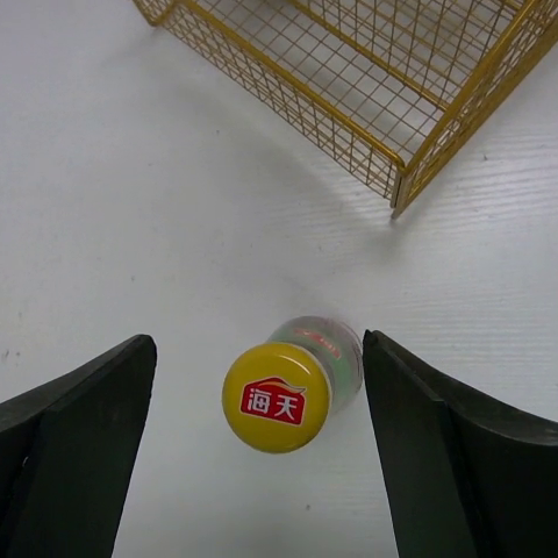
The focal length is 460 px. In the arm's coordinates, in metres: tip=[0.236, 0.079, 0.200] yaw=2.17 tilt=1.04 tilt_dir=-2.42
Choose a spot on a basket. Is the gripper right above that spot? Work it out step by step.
Basket: at (386, 81)
Going straight down, the gripper lands at: (258, 341)
Gap right in the image ~ 0.054 m
Gap up in the image ~ 0.191 m
Image right, in the arm's axes = (cos(yaw), sin(yaw)) = (cos(2.17), sin(2.17)) = (-0.564, 0.826)
Image up, in the arm's axes = (-sin(yaw), cos(yaw)) = (-0.826, -0.564)
Move = gap right * image right + gap up * image up = 0.054 * (-0.564, 0.826) + 0.191 * (-0.826, -0.564) = (-0.188, -0.063) m
Goal = tip + move = (0.236, 0.079) + (-0.188, -0.063) = (0.048, 0.016) m
Distance to move = sqrt((-0.188)**2 + (-0.063)**2) = 0.198 m
Lined up (within 0.02 m)? 0.198 >= 0.02, so no
